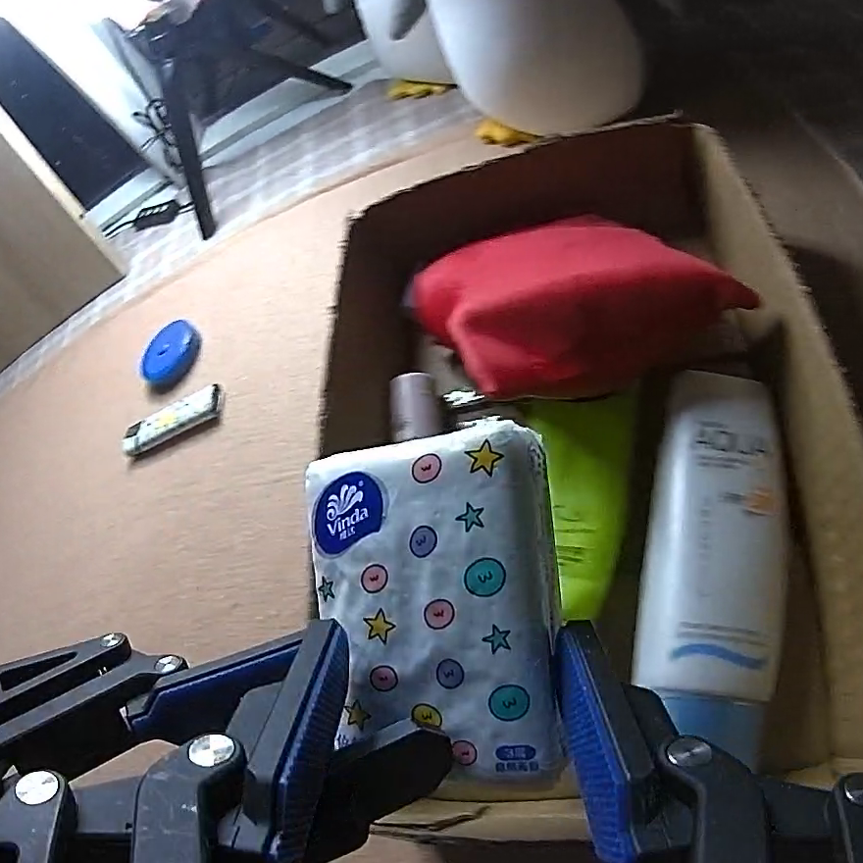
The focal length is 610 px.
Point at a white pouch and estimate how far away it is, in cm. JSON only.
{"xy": [431, 536], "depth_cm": 12.1}
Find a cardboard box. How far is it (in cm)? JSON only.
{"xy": [666, 177], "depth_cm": 24.0}
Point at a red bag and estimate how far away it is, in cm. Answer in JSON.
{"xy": [573, 306], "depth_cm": 19.1}
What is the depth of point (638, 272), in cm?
18.8
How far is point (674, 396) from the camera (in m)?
0.209
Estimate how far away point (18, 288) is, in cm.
48.2
